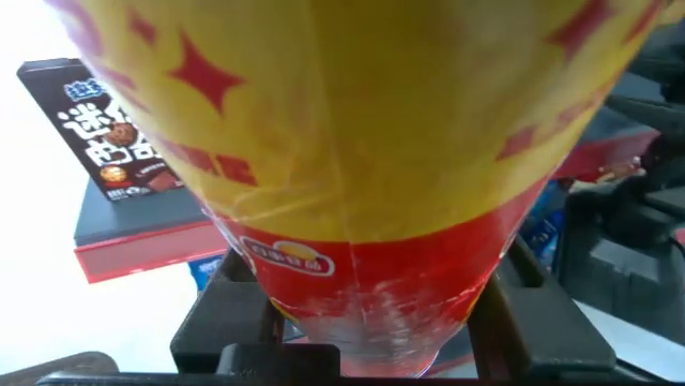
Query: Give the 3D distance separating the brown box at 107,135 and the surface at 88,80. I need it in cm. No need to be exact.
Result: 4 centimeters.
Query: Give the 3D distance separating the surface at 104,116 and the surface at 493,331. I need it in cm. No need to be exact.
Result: 30 centimeters.
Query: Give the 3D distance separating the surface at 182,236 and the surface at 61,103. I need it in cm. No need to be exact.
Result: 14 centimeters.
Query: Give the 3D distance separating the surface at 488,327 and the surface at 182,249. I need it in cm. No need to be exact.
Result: 32 centimeters.
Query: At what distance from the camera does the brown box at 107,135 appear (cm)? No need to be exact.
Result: 28 centimeters.
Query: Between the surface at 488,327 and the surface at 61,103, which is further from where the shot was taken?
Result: The surface at 61,103.
